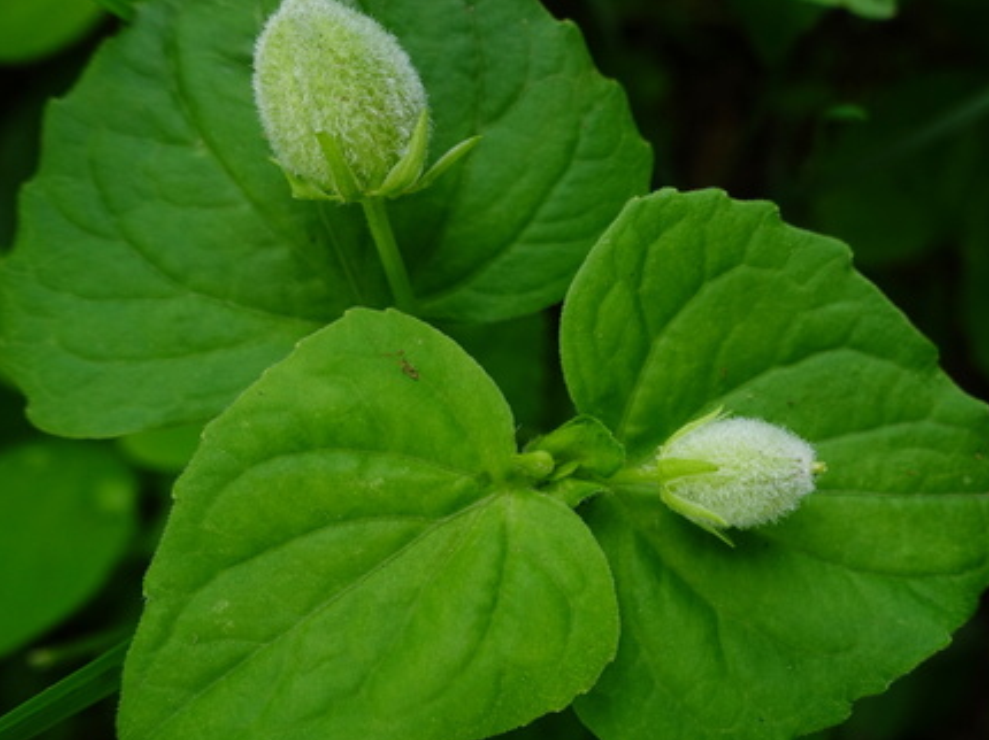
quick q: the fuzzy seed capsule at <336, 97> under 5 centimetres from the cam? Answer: nope
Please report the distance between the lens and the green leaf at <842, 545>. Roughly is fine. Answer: 9 centimetres
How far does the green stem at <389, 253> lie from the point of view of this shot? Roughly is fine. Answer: 9 centimetres
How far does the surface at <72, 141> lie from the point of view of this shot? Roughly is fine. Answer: 10 centimetres
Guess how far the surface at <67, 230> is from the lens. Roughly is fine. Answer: 10 centimetres
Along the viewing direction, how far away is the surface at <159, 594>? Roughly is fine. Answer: 8 centimetres
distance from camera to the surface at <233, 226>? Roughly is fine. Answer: 10 centimetres
